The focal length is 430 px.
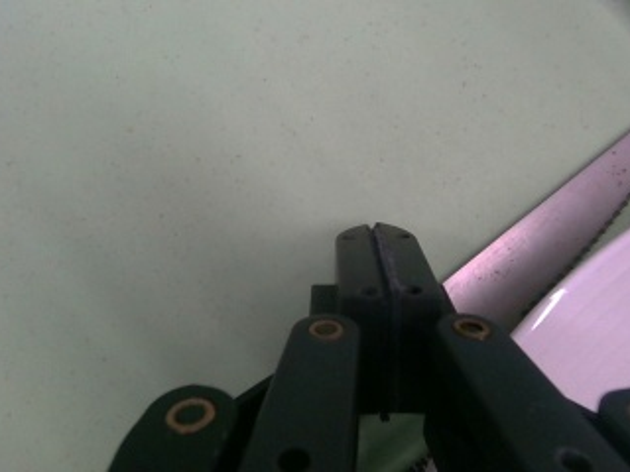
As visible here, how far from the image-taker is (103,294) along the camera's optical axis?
0.392ft

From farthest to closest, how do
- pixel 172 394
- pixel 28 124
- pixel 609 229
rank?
pixel 28 124
pixel 609 229
pixel 172 394

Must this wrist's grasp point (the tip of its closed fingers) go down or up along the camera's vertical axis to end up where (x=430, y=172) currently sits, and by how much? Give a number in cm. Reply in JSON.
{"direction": "up", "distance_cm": 2.3}

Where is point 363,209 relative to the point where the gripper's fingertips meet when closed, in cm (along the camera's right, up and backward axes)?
(0.0, 1.3, -0.2)

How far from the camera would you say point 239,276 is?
0.381 feet

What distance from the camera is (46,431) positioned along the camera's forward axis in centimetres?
11.8

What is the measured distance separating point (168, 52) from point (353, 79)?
5.3 cm

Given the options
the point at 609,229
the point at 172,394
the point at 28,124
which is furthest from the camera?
the point at 28,124

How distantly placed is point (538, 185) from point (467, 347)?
64 mm

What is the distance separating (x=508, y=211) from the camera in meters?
0.11

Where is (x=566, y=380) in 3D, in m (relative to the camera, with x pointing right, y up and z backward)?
(0.047, -0.027, -0.078)

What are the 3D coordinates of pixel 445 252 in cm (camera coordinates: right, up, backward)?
(3.4, -0.4, -11.1)

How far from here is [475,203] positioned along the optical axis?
11.0 cm

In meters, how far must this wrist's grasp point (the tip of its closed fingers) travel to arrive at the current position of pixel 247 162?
0.04

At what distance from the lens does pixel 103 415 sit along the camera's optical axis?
0.12 meters

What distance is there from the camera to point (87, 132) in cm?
12.3

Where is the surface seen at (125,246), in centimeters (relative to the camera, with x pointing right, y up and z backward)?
(-5.2, -0.3, -12.0)

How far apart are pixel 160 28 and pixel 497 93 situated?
0.10m

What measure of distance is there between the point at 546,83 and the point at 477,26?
2.4 cm

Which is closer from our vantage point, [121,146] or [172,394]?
[172,394]

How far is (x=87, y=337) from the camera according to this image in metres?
0.12

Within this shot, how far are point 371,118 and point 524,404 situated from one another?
3.24 inches

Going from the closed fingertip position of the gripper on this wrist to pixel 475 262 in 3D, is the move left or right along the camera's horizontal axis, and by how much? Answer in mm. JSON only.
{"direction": "right", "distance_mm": 28}

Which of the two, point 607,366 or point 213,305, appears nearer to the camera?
point 607,366

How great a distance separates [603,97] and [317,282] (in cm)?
8.9

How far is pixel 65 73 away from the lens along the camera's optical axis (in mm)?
124

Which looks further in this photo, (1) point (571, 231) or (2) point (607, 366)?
(1) point (571, 231)
